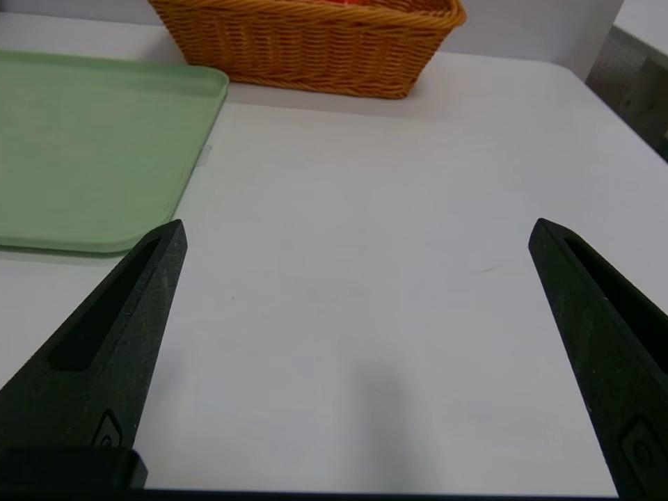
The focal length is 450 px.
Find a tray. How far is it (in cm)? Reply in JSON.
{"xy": [21, 138], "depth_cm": 34.1}
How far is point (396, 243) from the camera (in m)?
0.291
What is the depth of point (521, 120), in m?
0.449
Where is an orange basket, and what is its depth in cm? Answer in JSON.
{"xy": [314, 44], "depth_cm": 40.9}
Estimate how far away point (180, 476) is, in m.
0.176
